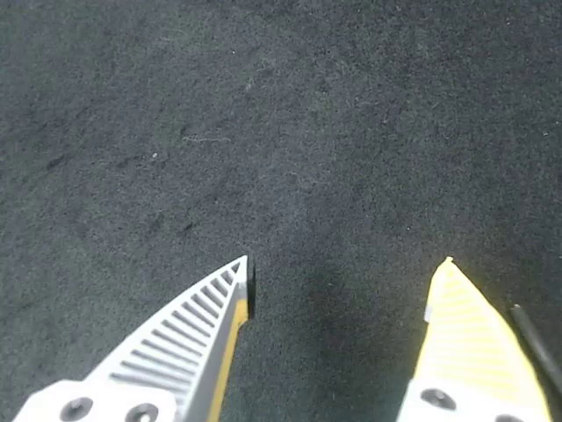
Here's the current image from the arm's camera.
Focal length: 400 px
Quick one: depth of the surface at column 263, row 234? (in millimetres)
157 mm
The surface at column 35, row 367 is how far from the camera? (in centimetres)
14.7 cm
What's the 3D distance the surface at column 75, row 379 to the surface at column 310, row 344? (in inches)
3.4 in
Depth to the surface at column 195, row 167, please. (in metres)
0.165 m
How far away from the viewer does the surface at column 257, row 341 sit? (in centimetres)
14.8 cm
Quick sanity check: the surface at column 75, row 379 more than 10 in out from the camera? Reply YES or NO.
NO
